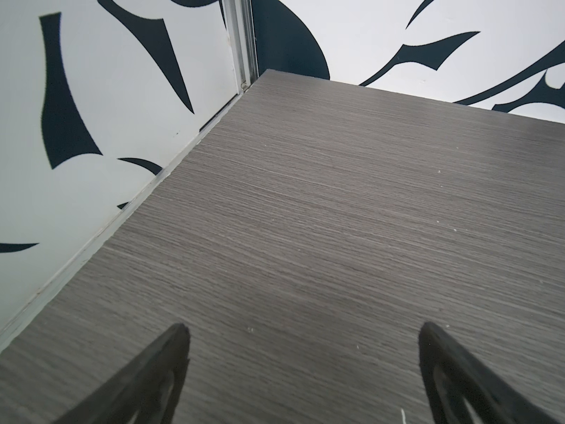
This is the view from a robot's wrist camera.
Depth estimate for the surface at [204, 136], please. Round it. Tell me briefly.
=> The camera is separated from the surface at [204, 136] by 30 centimetres.
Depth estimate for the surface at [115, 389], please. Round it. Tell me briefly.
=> The camera is separated from the surface at [115, 389] by 7 centimetres.
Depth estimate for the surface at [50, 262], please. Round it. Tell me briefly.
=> The camera is separated from the surface at [50, 262] by 25 centimetres.
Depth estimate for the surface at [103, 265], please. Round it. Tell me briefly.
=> The camera is separated from the surface at [103, 265] by 20 centimetres.
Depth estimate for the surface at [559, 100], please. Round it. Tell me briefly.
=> The camera is separated from the surface at [559, 100] by 31 centimetres.
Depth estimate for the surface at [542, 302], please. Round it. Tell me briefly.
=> The camera is separated from the surface at [542, 302] by 16 centimetres.
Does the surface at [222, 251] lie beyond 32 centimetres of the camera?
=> no
